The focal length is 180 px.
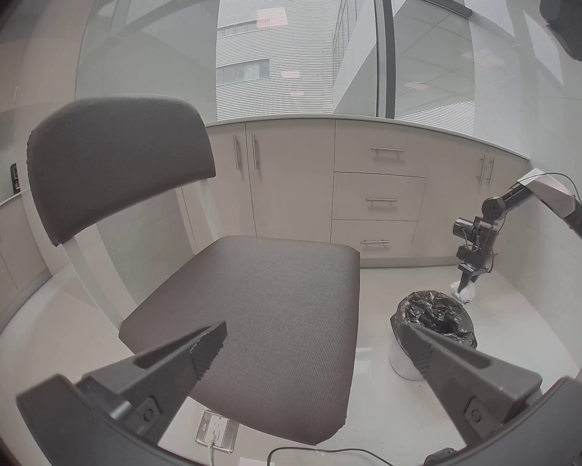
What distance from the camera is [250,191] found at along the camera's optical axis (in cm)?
83.4

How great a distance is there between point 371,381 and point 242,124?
42.45 inches

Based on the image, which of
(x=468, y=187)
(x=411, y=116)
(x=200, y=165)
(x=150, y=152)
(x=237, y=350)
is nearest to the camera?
(x=237, y=350)

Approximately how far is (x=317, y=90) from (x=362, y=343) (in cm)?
145.1

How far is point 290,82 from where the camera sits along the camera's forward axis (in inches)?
40.53

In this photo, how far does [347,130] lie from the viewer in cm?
67.1

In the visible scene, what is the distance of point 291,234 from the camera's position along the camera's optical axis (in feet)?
3.02

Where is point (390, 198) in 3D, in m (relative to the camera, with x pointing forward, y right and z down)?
(0.774, 0.458, -0.163)

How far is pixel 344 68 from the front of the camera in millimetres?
936

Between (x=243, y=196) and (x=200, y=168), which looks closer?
(x=200, y=168)

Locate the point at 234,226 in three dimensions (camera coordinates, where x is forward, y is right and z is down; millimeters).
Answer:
(924, -288, -32)

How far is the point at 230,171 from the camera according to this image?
79.6 cm

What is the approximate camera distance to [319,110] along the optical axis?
110.4 cm

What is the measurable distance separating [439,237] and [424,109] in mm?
885

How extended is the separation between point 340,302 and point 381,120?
73.0 centimetres

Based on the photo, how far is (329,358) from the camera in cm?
18.6

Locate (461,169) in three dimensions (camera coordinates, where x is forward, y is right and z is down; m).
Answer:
(0.652, 0.820, -0.315)

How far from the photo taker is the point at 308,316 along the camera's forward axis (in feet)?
0.81

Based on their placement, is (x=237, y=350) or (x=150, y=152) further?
(x=150, y=152)

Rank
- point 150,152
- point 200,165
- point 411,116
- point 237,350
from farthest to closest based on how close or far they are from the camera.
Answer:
point 411,116 > point 200,165 > point 150,152 > point 237,350

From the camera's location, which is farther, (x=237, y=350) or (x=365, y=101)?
(x=365, y=101)

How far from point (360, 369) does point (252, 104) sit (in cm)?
156.9
